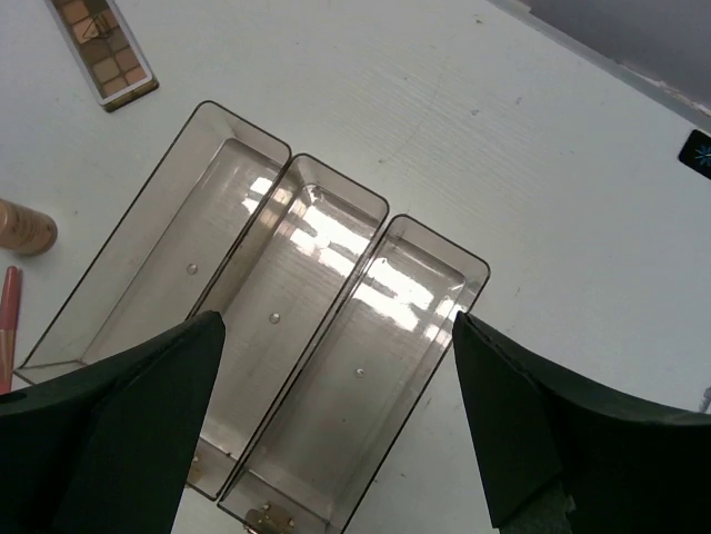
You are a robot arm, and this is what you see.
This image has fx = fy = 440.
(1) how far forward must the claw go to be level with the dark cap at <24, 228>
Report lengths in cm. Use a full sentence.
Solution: The remaining forward travel before the fingers are even with the dark cap at <24, 228> is 14.8 cm.
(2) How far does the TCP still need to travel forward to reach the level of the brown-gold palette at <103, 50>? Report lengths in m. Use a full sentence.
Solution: The along-axis distance from the fingertips to the brown-gold palette at <103, 50> works out to 0.303 m.
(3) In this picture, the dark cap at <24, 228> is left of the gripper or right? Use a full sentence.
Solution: The side of the gripper that the dark cap at <24, 228> is on is the left.
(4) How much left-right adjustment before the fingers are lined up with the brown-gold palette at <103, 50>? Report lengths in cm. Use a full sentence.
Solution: Seen from the wrist camera, the brown-gold palette at <103, 50> is offset from the fingertips by 21.5 cm to the left.
